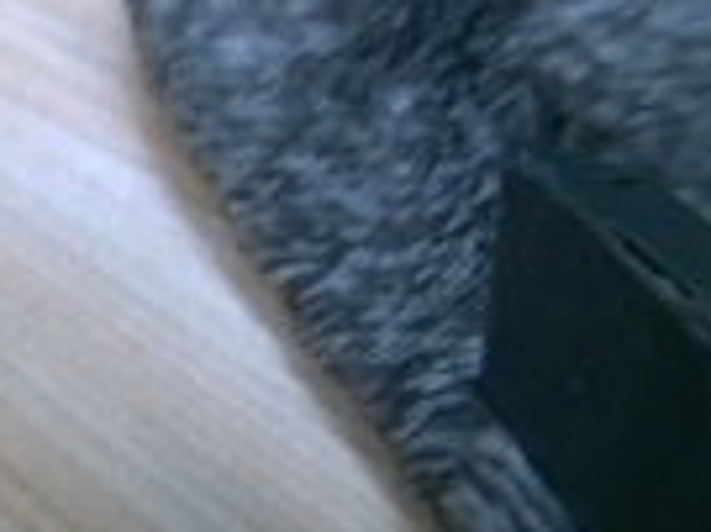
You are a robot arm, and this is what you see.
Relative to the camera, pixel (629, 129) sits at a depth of 6 inches.
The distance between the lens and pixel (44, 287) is 5 inches.
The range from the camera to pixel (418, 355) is 5 inches.
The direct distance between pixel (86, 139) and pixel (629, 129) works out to 3 inches.
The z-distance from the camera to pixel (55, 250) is 6 inches.
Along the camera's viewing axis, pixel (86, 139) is 6 inches out.
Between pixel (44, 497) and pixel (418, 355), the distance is 2 inches.
